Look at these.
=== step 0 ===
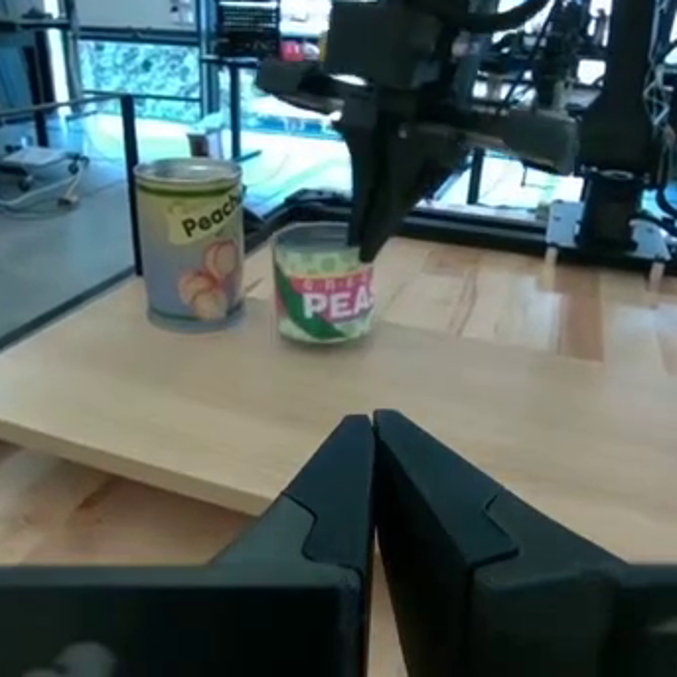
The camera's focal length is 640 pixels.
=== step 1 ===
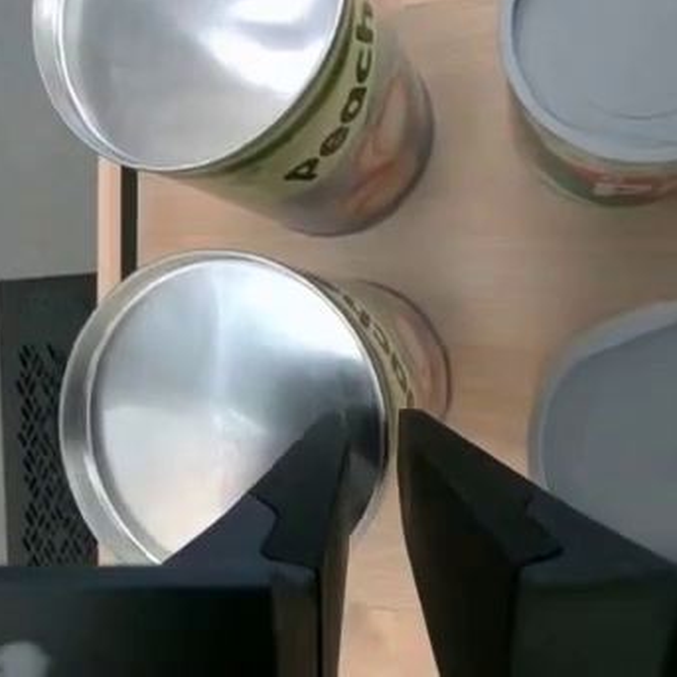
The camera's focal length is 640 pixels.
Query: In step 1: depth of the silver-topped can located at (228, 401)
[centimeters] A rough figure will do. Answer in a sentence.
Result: The estimated depth of the silver-topped can located at (228, 401) from the camera is 12 cm.
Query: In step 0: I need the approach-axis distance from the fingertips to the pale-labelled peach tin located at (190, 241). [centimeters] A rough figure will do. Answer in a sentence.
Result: The pale-labelled peach tin located at (190, 241) lies ahead of the gripper tips, along the gripper axis, by 28 cm.
